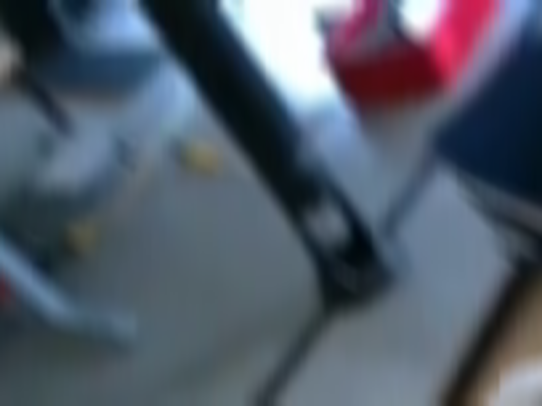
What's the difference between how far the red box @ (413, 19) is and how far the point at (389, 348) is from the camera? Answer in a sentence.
Compared with the point at (389, 348), the red box @ (413, 19) is farther from the lens by 1.03 m.

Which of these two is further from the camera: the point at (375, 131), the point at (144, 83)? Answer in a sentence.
From the camera's viewpoint, the farther of the point at (375, 131) and the point at (144, 83) is the point at (144, 83).

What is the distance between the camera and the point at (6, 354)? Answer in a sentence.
The point at (6, 354) lies at roughly 3.00 m from the camera.

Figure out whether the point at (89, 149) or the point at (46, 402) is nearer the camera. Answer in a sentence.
Of the point at (46, 402) and the point at (89, 149), nearest the camera position is the point at (46, 402).

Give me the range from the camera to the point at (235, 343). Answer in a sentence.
The point at (235, 343) lies at roughly 2.39 m from the camera.

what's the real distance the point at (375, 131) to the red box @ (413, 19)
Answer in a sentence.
A string stretched from the point at (375, 131) to the red box @ (413, 19) would measure 0.43 m.

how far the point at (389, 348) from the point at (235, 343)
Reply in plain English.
Straight-line distance, the point at (389, 348) to the point at (235, 343): 0.51 m.

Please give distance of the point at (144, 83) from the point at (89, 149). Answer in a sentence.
As the crow flies, the point at (144, 83) to the point at (89, 149) is 0.60 m.

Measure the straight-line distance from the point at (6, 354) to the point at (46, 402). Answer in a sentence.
The distance separating the point at (6, 354) and the point at (46, 402) is roughly 0.42 m.

